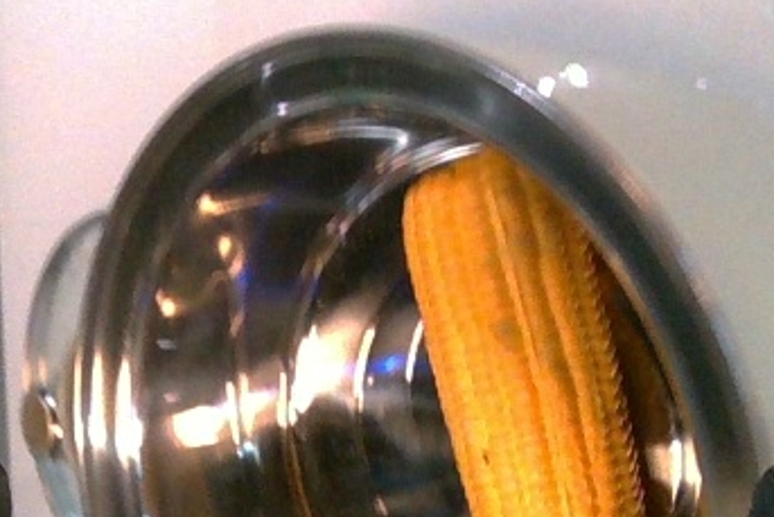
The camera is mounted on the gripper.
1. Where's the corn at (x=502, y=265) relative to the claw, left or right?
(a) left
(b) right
b
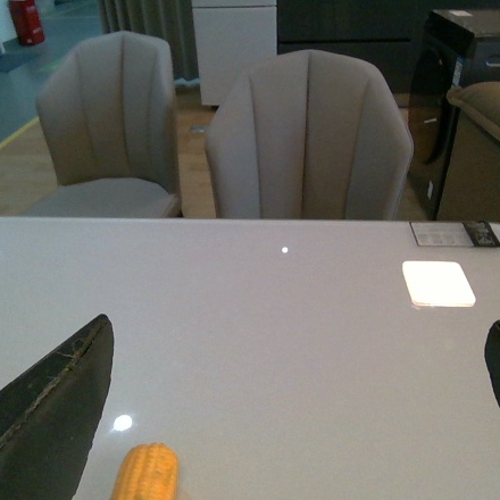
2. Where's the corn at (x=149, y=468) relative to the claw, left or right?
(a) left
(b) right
a
